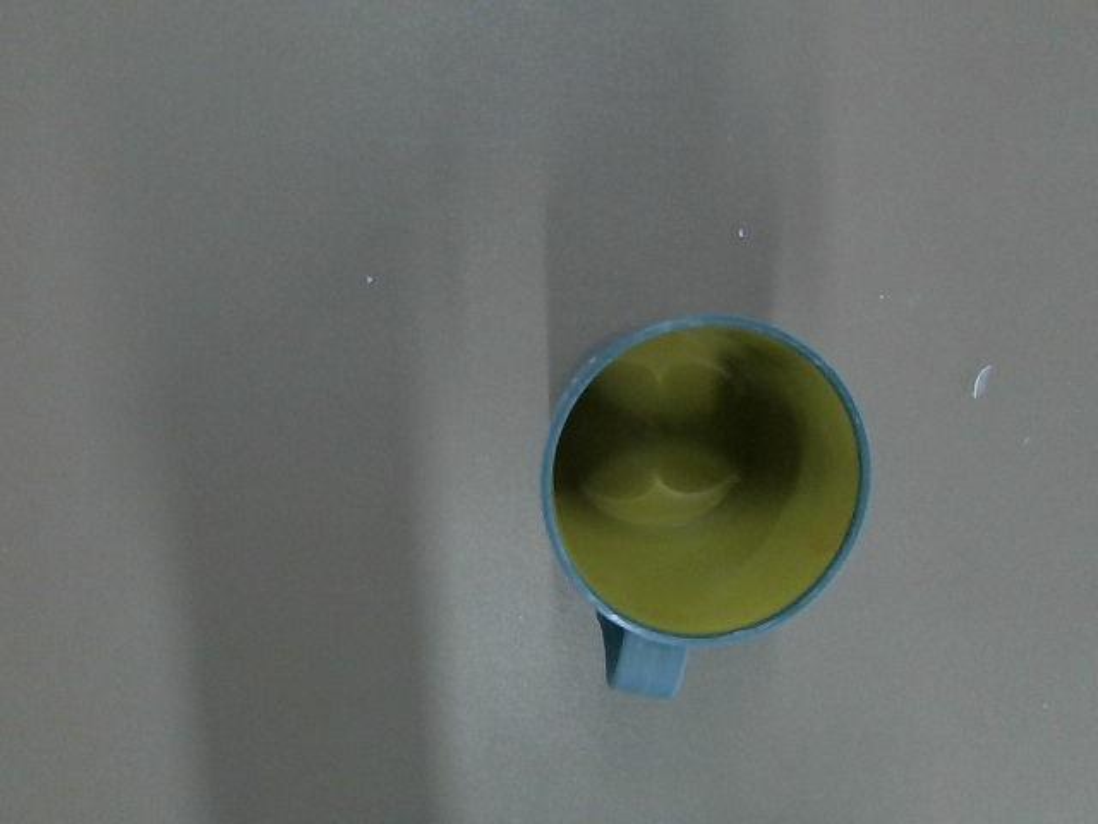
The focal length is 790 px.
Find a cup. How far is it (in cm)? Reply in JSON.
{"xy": [705, 472], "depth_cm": 29.5}
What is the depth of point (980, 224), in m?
0.286
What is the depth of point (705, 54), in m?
0.279
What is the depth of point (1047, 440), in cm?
29.5
